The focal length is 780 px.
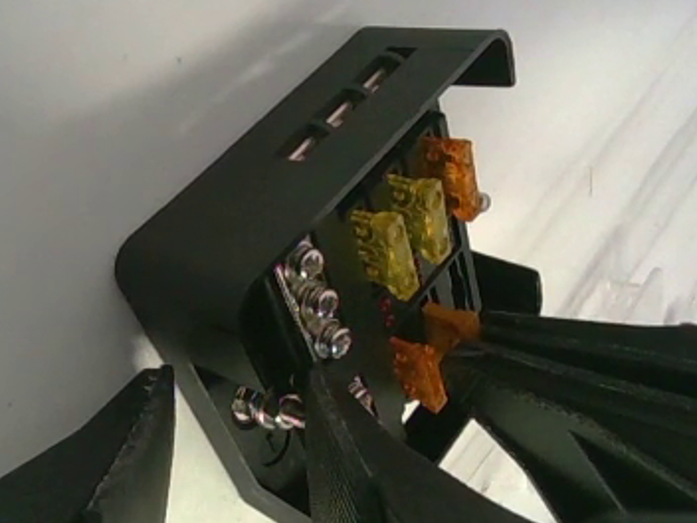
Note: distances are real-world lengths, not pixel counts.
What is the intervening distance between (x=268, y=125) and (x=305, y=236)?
3.0cm

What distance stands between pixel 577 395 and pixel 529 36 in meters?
0.129

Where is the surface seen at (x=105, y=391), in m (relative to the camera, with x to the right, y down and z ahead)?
(-0.046, 0.025, 0.142)

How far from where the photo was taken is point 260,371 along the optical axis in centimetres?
13.3

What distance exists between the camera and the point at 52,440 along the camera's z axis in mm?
135

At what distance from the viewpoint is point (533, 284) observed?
20.3cm

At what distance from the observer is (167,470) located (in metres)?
0.125

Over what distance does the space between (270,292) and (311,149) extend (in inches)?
1.20

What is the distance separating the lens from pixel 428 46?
161mm

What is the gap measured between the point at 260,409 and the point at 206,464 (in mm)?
32

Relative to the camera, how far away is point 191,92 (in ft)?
0.465

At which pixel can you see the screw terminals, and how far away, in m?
(313,304), 0.144 m

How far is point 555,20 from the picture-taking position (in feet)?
0.828

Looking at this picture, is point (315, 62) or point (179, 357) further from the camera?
point (315, 62)

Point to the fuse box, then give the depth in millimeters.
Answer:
(238, 201), 137 millimeters

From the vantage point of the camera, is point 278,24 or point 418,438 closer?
point 278,24

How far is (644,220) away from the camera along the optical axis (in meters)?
0.373

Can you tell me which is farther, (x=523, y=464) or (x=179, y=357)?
(x=523, y=464)

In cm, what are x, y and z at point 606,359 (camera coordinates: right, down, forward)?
(5.1, 2.0, 16.2)
